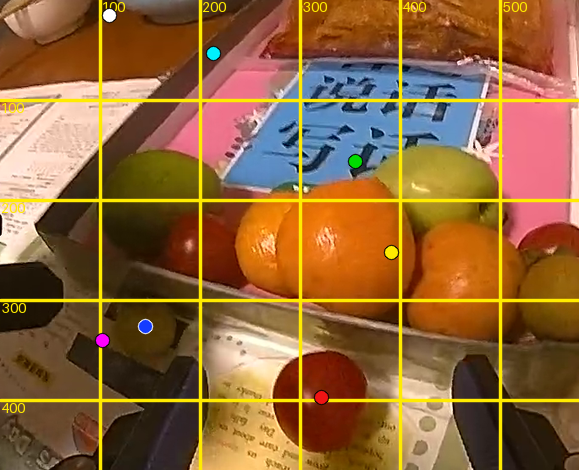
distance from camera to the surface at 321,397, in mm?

147

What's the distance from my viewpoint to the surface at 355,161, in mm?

240

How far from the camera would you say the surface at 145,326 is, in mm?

194

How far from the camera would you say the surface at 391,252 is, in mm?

142

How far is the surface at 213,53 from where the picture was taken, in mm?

310

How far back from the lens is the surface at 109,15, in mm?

522

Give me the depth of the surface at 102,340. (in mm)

211

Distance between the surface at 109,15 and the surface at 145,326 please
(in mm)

456

